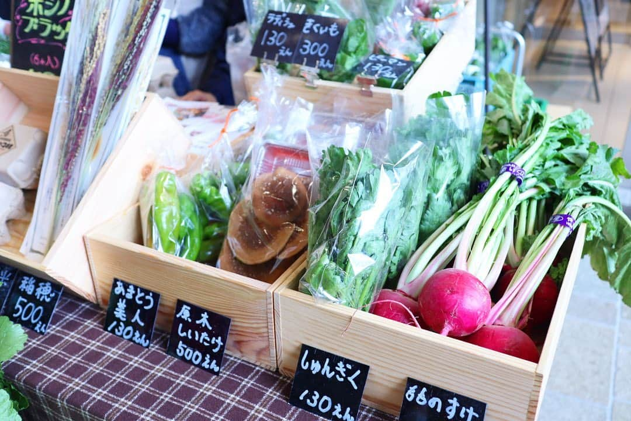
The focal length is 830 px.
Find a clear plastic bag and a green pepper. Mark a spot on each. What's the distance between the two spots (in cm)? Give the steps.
Clear plastic bag: pixel (272, 190), depth: about 98.9 cm
Green pepper: pixel (166, 213), depth: about 101.0 cm
Gap in the image plane: about 13.2 cm
Depth gap = 101.0 - 98.9 = 2.1 cm
Distance = sqrt(gap in the image plane^2 + depth gap^2) = sqrt(13.2^2 + 2.1^2) = 13.4 cm
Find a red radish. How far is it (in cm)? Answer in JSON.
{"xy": [505, 341], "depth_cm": 83.7}
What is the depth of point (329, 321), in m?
0.856
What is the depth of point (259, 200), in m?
0.993
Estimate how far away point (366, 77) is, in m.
1.145
